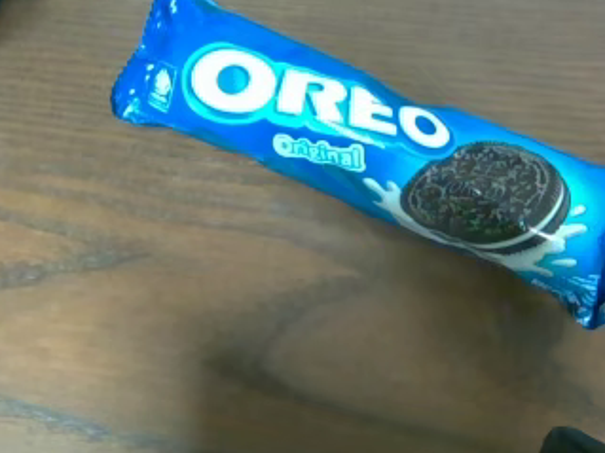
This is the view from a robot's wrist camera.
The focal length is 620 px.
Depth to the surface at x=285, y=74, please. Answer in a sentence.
It's roughly 20.4 cm from the lens.
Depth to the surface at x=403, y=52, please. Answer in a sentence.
It's roughly 26.8 cm from the lens.
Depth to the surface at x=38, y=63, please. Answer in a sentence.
It's roughly 24.7 cm from the lens.
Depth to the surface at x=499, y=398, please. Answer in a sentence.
It's roughly 20.8 cm from the lens.
